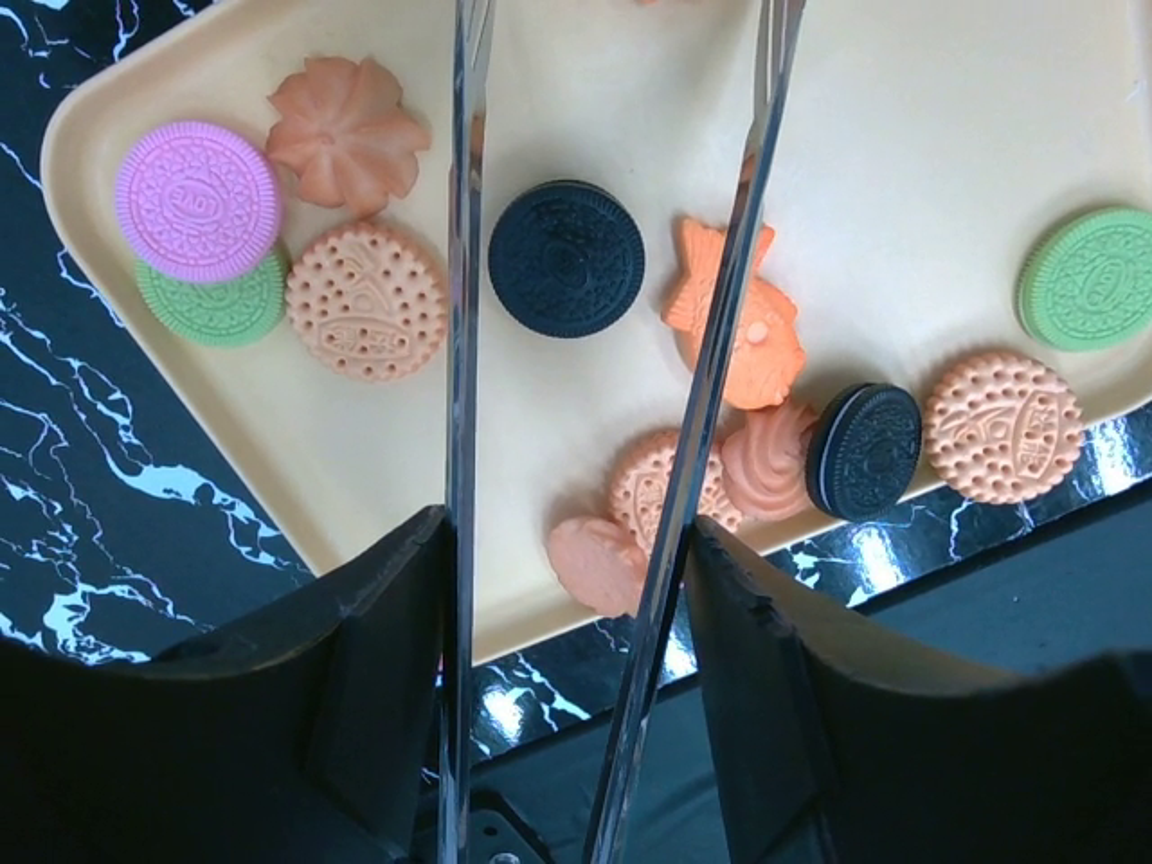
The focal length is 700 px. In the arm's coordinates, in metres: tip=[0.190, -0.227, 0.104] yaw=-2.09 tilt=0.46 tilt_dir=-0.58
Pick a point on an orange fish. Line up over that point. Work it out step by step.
Orange fish: pixel (769, 359)
Where the gripper would land: (565, 386)
Error right in the image ≈ 0.063 m
Error up in the image ≈ 0.015 m
Image right, in the arm's axes = (cos(yaw), sin(yaw)) = (cos(-2.09), sin(-2.09)) = (-0.496, -0.868)
Image up, in the arm's axes = (-sin(yaw), cos(yaw)) = (0.868, -0.496)
Move = error right × image right + error up × image up = 0.063 × (-0.496, -0.868) + 0.015 × (0.868, -0.496) = (-0.018, -0.062) m
Target = tip + move = (0.190, -0.227) + (-0.018, -0.062) = (0.172, -0.289) m
Distance to move = √((-0.018)² + (-0.062)²) = 0.065 m
Already lined up (within 0.02 m)? 0.065 ≥ 0.02, so no
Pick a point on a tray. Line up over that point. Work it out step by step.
Tray: pixel (949, 126)
Where the gripper would land: (565, 386)
Error right in the image ≈ 0.112 m
Error up in the image ≈ 0.081 m
Image right, in the arm's axes = (cos(yaw), sin(yaw)) = (cos(-2.09), sin(-2.09)) = (-0.496, -0.868)
Image up, in the arm's axes = (-sin(yaw), cos(yaw)) = (0.868, -0.496)
Move = error right × image right + error up × image up = 0.112 × (-0.496, -0.868) + 0.081 × (0.868, -0.496) = (0.015, -0.137) m
Target = tip + move = (0.190, -0.227) + (0.015, -0.137) = (0.205, -0.364) m
Distance to move = √(0.015² + (-0.137)²) = 0.138 m
Already lined up (within 0.02 m)? 0.138 ≥ 0.02, so no
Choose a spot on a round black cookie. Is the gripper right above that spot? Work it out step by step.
Round black cookie: pixel (566, 251)
Where the gripper would land: (565, 386)
Error right in the image ≈ 0.000 m
Error up in the image ≈ 0.046 m
Image right, in the arm's axes = (cos(yaw), sin(yaw)) = (cos(-2.09), sin(-2.09)) = (-0.496, -0.868)
Image up, in the arm's axes = (-sin(yaw), cos(yaw)) = (0.868, -0.496)
Move = error right × image right + error up × image up = 0.000 × (-0.496, -0.868) + 0.046 × (0.868, -0.496) = (0.040, -0.023) m
Target = tip + move = (0.190, -0.227) + (0.040, -0.023) = (0.230, -0.250) m
Distance to move = √(0.040² + (-0.023)²) = 0.046 m
Lined up (within 0.02 m)? 0.046 ≥ 0.02, so no
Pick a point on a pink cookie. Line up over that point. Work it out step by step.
Pink cookie: pixel (198, 197)
Where the gripper would land: (565, 386)
Error right in the image ≈ -0.103 m
Error up in the image ≈ 0.061 m
Image right, in the arm's axes = (cos(yaw), sin(yaw)) = (cos(-2.09), sin(-2.09)) = (-0.496, -0.868)
Image up, in the arm's axes = (-sin(yaw), cos(yaw)) = (0.868, -0.496)
Move = error right × image right + error up × image up = -0.103 × (-0.496, -0.868) + 0.061 × (0.868, -0.496) = (0.104, 0.059) m
Target = tip + move = (0.190, -0.227) + (0.104, 0.059) = (0.294, -0.168) m
Distance to move = √(0.104² + 0.059²) = 0.120 m
Already lined up (within 0.02 m)? 0.120 ≥ 0.02, so no
